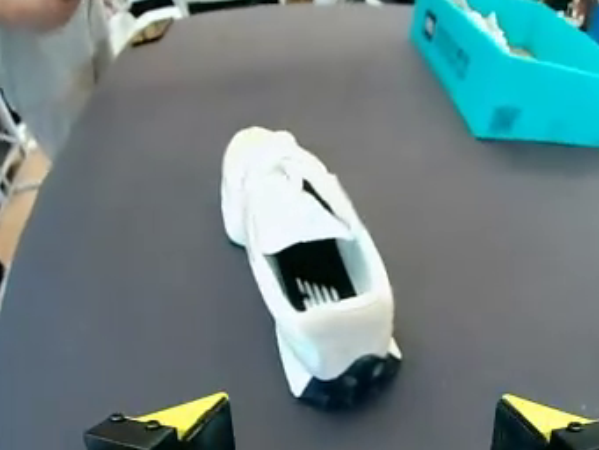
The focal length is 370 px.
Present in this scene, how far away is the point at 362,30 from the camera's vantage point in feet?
2.33

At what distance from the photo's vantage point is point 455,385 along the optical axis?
0.887 feet

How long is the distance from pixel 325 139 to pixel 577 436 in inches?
17.61

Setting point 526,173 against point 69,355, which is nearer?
point 69,355

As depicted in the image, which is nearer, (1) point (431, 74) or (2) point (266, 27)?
(1) point (431, 74)

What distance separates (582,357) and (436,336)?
16.1 cm

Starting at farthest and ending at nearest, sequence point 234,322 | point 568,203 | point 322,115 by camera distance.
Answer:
point 322,115
point 568,203
point 234,322

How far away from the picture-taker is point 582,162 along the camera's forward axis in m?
0.45

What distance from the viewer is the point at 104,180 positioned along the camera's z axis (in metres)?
0.46

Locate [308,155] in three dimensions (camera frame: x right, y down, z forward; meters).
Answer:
(0.007, -0.060, 0.320)

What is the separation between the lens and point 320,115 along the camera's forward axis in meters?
0.51

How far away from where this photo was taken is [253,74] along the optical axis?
0.59 m

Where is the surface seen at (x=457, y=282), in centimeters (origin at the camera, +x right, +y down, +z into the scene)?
(15.3, 5.4, 33.4)

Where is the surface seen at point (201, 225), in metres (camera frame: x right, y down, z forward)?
(-0.108, -0.001, 0.395)

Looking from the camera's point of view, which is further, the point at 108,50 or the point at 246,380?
the point at 108,50

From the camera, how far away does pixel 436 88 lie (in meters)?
0.56

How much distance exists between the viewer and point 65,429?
0.847 ft

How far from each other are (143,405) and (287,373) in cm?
13.4

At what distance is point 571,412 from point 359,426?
20.2 cm

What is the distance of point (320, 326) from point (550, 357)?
24.1 centimetres

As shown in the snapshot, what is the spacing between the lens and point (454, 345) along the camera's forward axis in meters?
0.29

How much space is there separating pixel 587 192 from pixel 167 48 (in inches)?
32.54

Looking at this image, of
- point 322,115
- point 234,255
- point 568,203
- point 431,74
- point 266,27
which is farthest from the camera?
point 266,27
